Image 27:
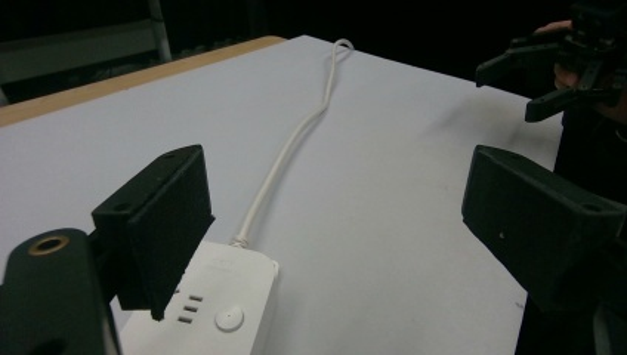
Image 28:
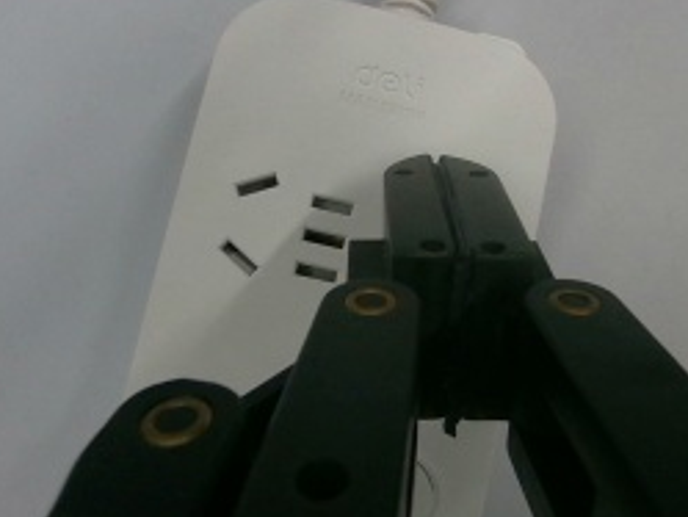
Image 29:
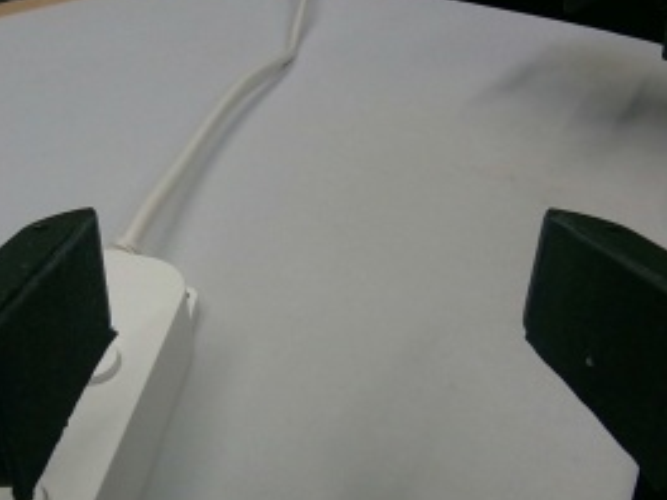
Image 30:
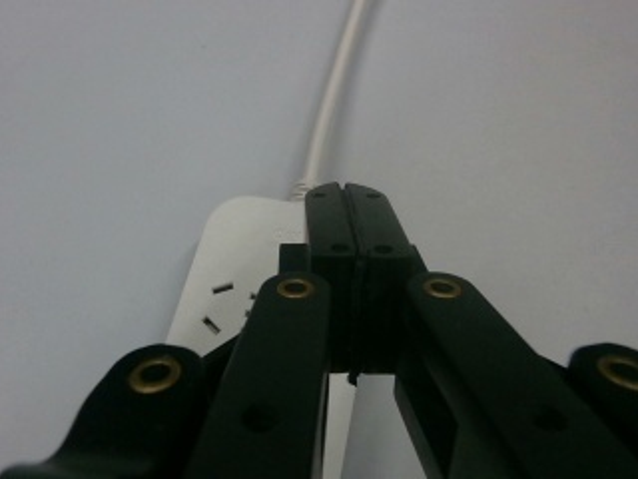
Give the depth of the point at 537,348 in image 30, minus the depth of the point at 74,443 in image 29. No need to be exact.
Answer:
2 inches
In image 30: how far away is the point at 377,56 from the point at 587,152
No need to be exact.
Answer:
around 5 inches
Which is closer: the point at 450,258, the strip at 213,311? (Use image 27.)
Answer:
the strip at 213,311
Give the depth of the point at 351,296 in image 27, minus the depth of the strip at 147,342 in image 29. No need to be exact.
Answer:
3 inches
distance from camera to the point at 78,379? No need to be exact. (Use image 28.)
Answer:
around 6 inches
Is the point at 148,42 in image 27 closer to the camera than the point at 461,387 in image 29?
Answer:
no
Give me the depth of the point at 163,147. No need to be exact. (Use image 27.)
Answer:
around 14 inches
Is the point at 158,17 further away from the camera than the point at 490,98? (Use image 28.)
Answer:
yes
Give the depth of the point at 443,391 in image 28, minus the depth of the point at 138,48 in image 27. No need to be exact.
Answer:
-52 inches
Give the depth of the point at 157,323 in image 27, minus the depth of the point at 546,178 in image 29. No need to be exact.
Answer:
-6 inches
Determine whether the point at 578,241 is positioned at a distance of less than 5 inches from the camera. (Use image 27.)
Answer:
yes
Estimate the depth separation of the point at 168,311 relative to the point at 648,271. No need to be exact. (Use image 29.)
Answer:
around 3 inches
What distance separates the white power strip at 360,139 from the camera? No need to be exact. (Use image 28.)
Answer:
around 5 inches
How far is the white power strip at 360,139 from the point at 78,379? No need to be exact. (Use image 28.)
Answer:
around 3 inches
